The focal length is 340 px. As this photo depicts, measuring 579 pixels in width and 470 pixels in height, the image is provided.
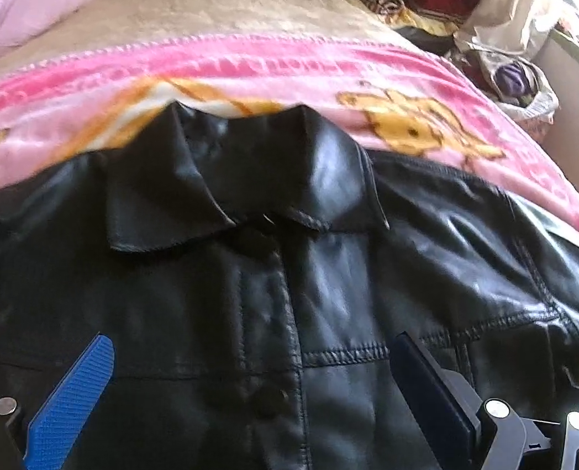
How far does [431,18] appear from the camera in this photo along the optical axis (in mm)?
1251

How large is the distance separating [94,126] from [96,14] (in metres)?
0.701

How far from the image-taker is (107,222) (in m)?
0.193

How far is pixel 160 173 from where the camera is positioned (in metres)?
0.220

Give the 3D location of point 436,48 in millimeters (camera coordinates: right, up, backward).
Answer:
(717, 868, -1327)

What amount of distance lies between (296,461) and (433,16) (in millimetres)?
1718

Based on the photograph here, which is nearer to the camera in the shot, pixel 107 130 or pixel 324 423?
pixel 324 423

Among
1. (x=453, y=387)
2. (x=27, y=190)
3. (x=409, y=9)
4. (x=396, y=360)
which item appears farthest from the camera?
(x=409, y=9)

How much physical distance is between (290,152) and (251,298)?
11.9cm

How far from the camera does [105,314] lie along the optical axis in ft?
0.559

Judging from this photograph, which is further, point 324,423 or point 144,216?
point 144,216

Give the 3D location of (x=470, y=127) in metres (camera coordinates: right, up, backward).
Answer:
(0.273, 0.158, -0.437)

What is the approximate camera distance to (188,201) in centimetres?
21.3

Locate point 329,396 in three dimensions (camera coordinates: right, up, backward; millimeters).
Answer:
(23, -85, -166)

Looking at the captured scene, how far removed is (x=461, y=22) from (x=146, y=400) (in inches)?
73.27

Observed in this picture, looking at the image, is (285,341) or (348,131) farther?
(348,131)

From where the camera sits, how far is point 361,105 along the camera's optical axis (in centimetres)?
39.1

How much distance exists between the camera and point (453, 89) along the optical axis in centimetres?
50.5

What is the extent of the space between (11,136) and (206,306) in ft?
0.981

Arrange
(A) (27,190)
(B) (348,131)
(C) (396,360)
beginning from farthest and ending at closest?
(B) (348,131)
(A) (27,190)
(C) (396,360)

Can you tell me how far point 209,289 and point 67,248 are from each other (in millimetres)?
99

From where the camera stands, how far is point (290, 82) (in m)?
0.408

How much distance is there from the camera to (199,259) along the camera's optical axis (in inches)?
8.04
